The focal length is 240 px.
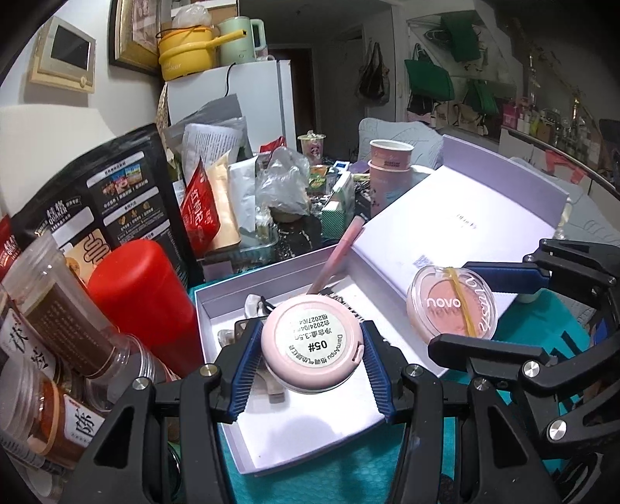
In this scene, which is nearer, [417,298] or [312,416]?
[417,298]

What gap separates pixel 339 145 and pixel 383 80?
1.431m

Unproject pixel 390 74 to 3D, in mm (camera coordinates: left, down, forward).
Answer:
(-708, -1611, 1479)

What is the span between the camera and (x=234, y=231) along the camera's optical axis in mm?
343

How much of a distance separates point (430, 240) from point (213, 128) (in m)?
0.453

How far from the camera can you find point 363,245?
1.039 feet

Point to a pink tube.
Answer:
(333,259)

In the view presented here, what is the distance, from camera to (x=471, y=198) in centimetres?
27.4

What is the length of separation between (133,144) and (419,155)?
2.325 feet

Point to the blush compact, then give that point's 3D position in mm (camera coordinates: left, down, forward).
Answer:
[451,306], at (-71, 22, 101)

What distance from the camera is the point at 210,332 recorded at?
0.895ft

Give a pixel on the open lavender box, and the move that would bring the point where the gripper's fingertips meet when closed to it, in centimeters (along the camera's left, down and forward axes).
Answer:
(310, 446), offset (-0.2, 14.2, 4.9)

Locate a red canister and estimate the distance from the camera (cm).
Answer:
(143, 303), 17.2 cm

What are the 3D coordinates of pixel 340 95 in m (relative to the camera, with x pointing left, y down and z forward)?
(-0.410, -2.130, 2.480)

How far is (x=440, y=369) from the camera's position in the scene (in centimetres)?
21.2

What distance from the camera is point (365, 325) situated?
0.369 feet

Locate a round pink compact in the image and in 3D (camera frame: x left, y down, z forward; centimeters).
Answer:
(310, 345), at (-0.1, 3.7, 10.1)

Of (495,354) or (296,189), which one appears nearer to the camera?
(495,354)

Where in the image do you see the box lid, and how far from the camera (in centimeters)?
(457, 224), 26.3 centimeters

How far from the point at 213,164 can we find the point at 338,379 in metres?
0.409

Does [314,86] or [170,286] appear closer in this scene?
[170,286]

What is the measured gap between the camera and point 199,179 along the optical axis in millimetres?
341

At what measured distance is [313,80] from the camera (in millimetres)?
2919
